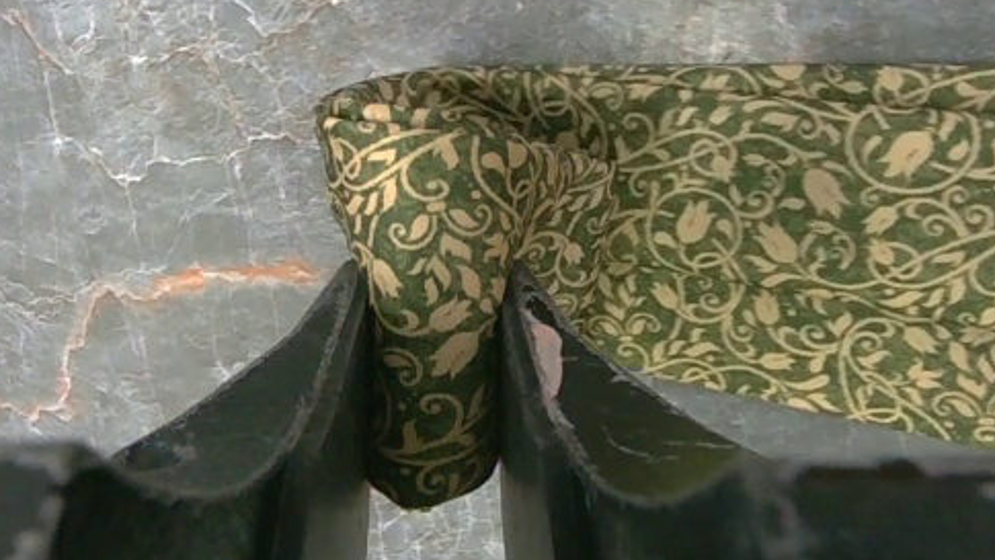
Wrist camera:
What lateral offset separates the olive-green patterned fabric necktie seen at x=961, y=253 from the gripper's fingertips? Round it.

Right: 3 in.

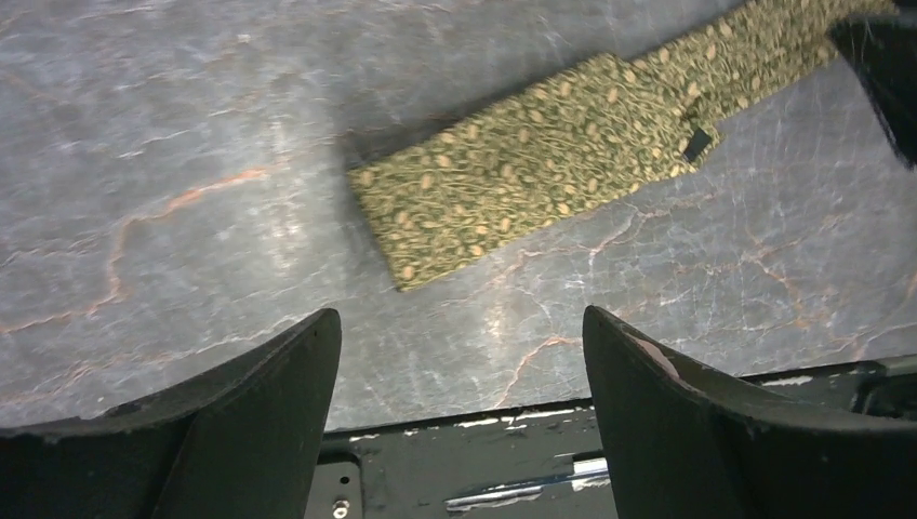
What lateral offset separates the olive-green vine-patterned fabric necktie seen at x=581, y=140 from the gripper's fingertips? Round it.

Right: 3 in.

